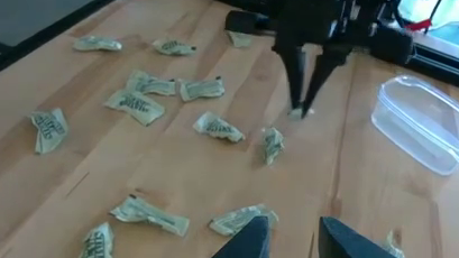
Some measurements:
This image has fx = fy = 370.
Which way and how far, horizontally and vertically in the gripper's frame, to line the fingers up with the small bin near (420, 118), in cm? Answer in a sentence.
To center the small bin near (420, 118) on the tool axis, the gripper moves 18.0 cm right and 4.0 cm down.

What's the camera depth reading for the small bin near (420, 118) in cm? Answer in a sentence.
The range from the camera to the small bin near (420, 118) is 45.9 cm.

